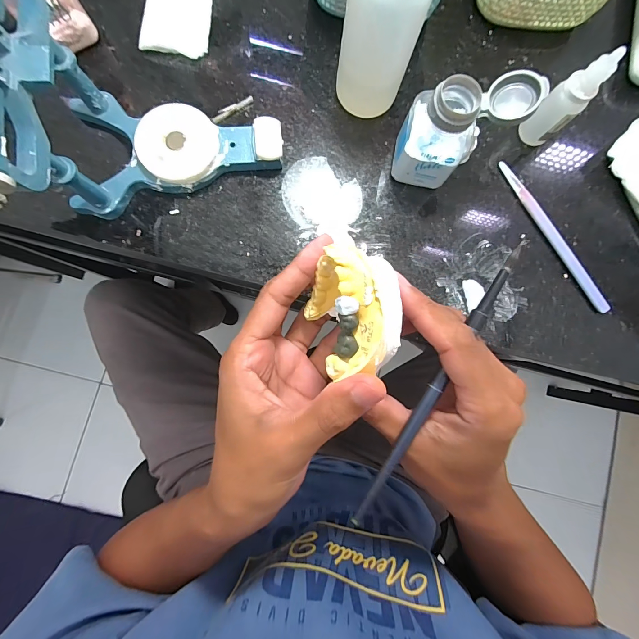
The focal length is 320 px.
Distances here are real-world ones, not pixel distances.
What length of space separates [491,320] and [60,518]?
128.6 cm

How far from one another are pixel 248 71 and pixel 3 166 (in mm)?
185

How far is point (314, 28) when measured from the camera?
249 mm

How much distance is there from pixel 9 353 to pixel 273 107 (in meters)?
1.186

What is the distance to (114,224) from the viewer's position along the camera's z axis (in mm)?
230

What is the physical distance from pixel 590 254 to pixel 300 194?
237 mm

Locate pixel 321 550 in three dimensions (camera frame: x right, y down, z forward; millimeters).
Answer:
(2, 189, 265)

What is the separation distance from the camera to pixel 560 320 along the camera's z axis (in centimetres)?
24.4

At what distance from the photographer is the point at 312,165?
0.793 feet

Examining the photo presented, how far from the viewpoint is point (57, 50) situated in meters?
0.184

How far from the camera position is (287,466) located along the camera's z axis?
14.9 centimetres

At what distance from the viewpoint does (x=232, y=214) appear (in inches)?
9.29

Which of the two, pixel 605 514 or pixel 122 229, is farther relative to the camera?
pixel 605 514

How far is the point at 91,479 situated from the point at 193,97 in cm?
127.6

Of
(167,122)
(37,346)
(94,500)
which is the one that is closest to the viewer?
(167,122)

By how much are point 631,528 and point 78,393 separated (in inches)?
71.16

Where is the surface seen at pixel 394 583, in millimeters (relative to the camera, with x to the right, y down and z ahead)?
(59, 208, 254)

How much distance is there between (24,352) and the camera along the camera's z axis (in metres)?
0.959

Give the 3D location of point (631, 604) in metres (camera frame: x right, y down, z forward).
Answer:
(0.953, 0.868, 0.977)

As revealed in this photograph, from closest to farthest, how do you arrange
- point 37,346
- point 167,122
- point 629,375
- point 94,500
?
point 167,122, point 629,375, point 37,346, point 94,500

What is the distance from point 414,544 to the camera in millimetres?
288

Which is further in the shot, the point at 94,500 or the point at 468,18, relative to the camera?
the point at 94,500

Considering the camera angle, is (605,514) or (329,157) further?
(605,514)
